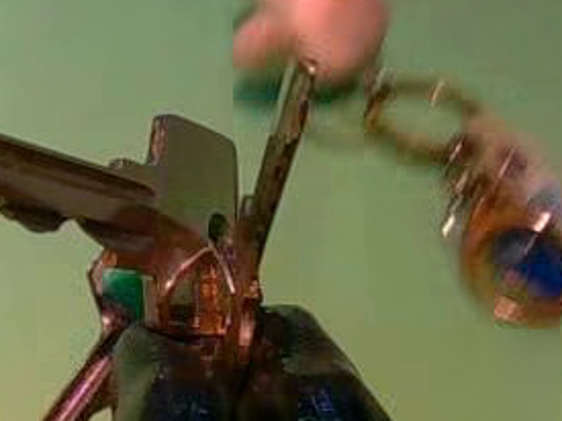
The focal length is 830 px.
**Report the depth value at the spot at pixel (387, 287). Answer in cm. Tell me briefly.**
That's 16.4 centimeters.

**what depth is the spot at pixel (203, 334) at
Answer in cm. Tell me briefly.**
10.1 centimeters.

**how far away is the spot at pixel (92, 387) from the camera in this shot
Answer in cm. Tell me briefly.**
Roughly 10.6 centimeters from the viewpoint.

